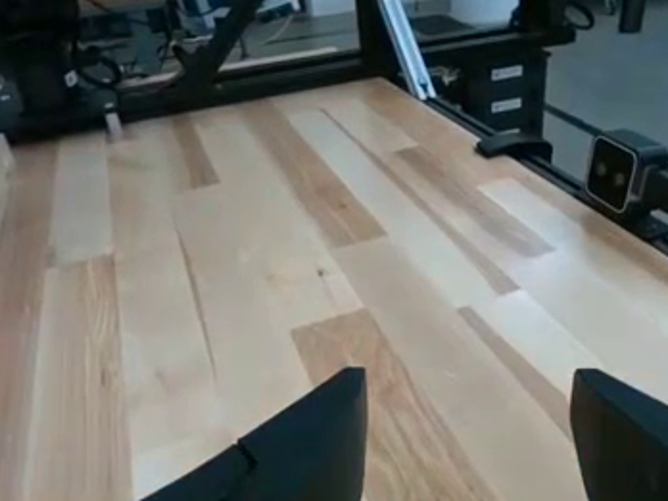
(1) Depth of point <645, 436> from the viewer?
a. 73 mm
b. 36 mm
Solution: a. 73 mm
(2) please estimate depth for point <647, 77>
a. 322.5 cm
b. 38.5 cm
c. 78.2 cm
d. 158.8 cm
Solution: a. 322.5 cm
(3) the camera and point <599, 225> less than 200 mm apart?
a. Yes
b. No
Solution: b. No
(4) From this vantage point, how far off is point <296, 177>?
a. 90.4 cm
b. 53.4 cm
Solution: b. 53.4 cm
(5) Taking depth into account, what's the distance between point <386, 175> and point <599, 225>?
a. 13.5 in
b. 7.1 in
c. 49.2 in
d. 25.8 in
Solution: b. 7.1 in
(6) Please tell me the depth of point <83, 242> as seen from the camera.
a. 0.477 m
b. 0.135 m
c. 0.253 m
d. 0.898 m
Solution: a. 0.477 m
